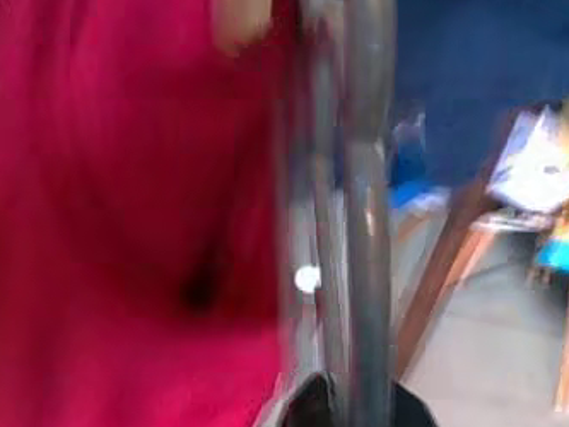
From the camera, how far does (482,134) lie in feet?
2.468

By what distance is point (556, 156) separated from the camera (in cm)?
87.4

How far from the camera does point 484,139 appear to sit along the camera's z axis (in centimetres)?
75.5

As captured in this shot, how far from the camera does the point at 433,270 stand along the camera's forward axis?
0.921 metres

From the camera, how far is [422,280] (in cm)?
93.5

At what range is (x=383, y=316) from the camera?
0.077 m
